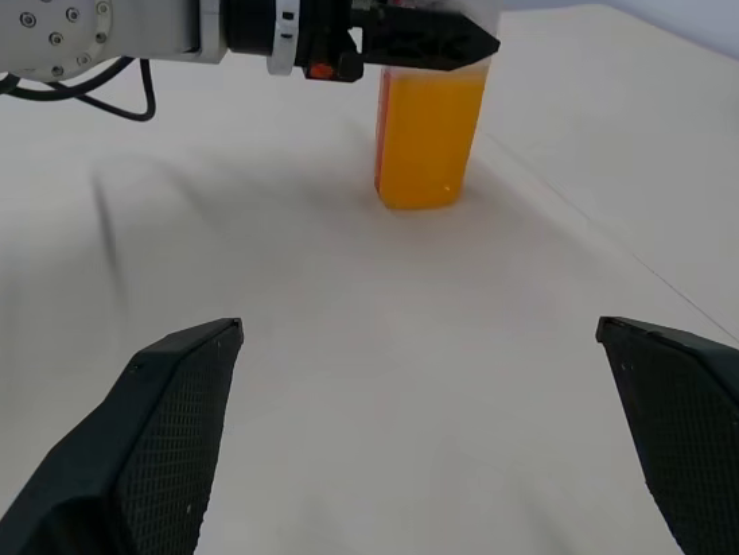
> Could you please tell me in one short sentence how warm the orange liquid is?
I'm sorry, but I can't tell its temperature from the photo.
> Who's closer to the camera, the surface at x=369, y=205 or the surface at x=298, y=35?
Between the surface at x=369, y=205 and the surface at x=298, y=35, the one more in the foreground is the surface at x=298, y=35.
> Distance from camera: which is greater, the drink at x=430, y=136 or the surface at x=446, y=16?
Between the drink at x=430, y=136 and the surface at x=446, y=16, the object deeper in the scene is the drink at x=430, y=136.
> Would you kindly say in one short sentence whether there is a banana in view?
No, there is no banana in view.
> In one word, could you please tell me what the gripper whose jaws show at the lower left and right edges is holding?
Nothing
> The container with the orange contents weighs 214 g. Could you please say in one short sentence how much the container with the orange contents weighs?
It weighs 214 g.
